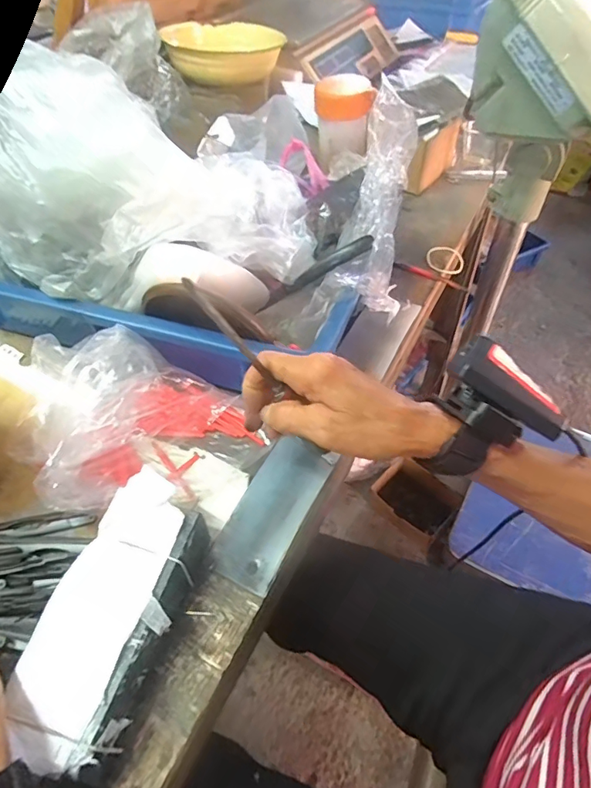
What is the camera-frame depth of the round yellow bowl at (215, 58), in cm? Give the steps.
Edge pixels: (160, 39), (287, 39)
Real size across the line of sight: about 20.4 cm
Size in the image = 287 - 160 = 127 px
Focal length: about 480 px
Distance from the camera = focal length * real size / size in the image = 480 * 20.4 / 127 = 77.1 cm
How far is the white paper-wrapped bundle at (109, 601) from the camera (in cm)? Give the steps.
Edge pixels: (174, 489), (14, 755)
Real size across the line of sight: about 19.3 cm
Size in the image = sqrt((174 - 14)^2 + (755 - 489)^2) = 310 px
Distance from the camera = focal length * real size / size in the image = 480 * 19.3 / 310 = 29.9 cm
